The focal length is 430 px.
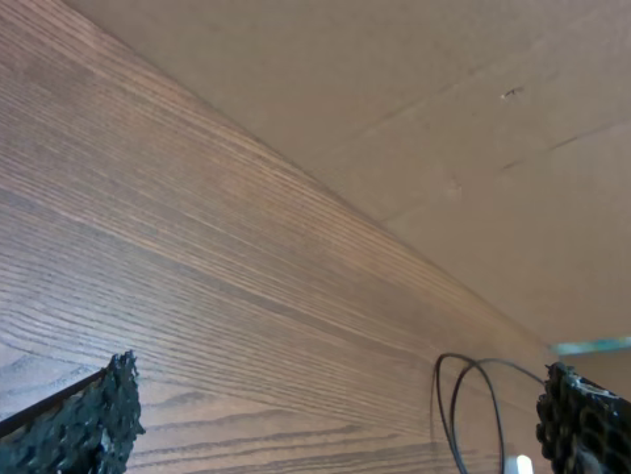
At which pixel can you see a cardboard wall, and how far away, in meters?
(452, 107), 0.399 meters

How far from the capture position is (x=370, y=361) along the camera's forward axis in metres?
0.480

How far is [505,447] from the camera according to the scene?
65.4 cm

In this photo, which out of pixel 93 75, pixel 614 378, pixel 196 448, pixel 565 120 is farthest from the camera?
pixel 614 378

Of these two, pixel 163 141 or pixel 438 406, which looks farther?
pixel 438 406

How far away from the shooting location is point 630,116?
1.268ft

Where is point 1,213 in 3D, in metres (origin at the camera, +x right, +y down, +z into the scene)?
(-0.190, -0.014, 0.272)

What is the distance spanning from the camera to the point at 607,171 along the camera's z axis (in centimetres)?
45.4

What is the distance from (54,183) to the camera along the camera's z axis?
299 millimetres

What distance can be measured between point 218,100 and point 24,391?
28.3 centimetres

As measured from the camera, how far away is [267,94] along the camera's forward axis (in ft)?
1.331

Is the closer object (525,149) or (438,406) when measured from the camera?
(525,149)

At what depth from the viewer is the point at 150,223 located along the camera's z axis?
1.115 feet

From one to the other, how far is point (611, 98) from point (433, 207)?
0.226m

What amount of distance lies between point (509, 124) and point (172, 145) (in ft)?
1.043

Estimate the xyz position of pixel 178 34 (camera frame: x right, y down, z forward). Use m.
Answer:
(-0.113, -0.167, 0.362)

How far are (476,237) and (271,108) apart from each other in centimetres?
34.3

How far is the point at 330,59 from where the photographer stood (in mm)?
368
